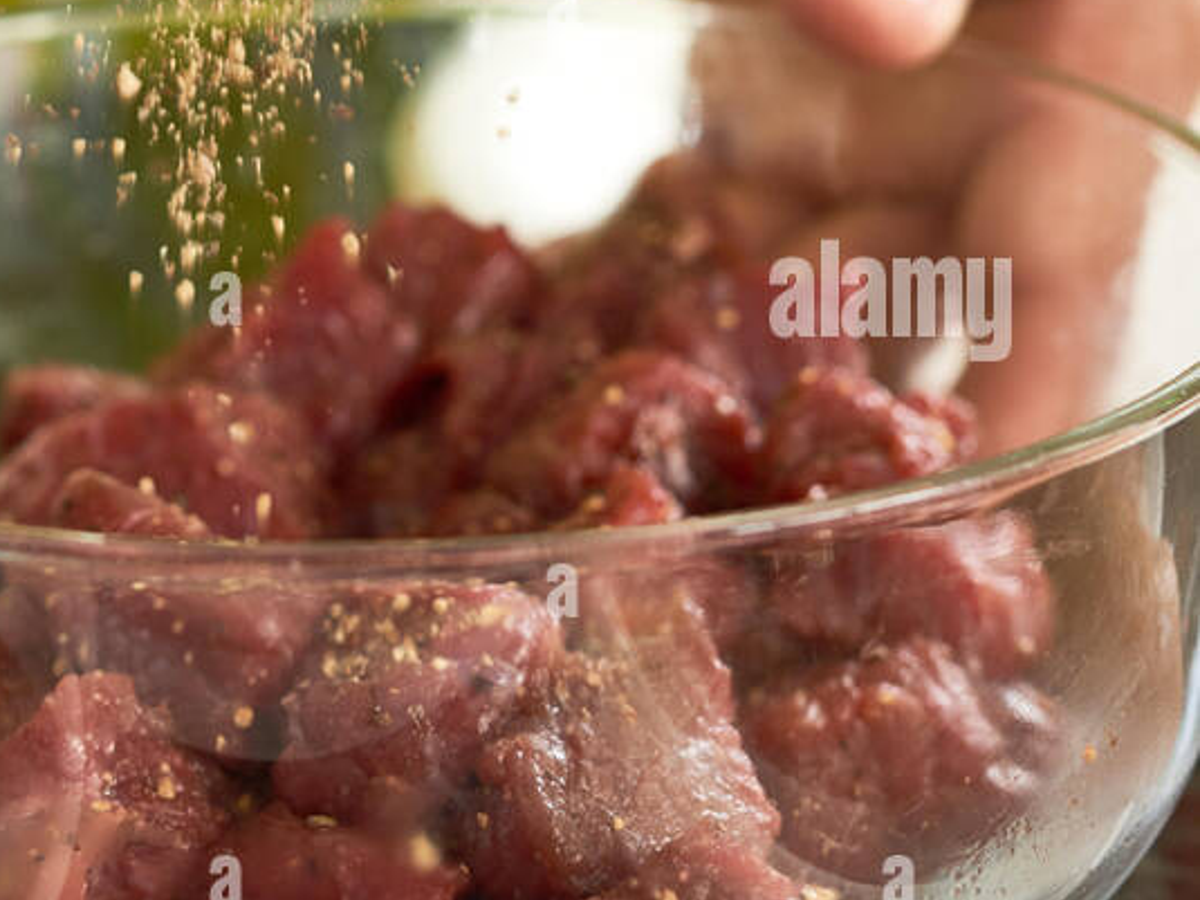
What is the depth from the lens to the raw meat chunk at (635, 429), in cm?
63.9
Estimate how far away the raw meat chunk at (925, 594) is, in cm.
57.5
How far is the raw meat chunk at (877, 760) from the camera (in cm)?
58.1
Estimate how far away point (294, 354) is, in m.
0.661
